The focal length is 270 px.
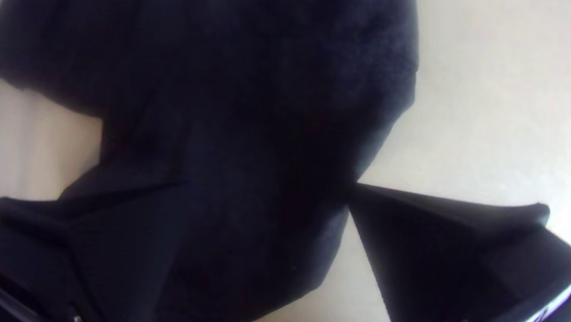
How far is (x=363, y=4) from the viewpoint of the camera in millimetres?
112

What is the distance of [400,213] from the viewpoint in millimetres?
77

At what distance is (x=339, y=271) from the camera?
5.09 inches

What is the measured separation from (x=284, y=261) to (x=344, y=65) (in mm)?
95

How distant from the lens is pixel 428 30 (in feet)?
0.409

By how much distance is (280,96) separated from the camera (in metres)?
0.122

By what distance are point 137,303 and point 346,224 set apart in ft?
0.305

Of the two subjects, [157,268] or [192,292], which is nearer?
[157,268]

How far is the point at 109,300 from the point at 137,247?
0.021 metres

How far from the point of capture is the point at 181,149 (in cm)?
12.7

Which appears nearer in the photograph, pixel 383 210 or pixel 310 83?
pixel 383 210

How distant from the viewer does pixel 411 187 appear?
0.126 meters

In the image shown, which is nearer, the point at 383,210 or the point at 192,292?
the point at 383,210

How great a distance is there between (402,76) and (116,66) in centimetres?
16.8

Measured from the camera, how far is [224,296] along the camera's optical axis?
12.5 cm

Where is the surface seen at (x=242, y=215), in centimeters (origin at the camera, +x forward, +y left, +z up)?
(12.4, 2.0, -2.6)

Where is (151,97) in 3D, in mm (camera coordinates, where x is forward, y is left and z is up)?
(131, 73, 33)

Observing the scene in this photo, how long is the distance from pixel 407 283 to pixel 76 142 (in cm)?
21.6

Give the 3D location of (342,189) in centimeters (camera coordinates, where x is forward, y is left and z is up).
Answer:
(11.9, -2.5, -1.3)

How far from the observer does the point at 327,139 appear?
119 millimetres

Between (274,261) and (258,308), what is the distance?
30 millimetres
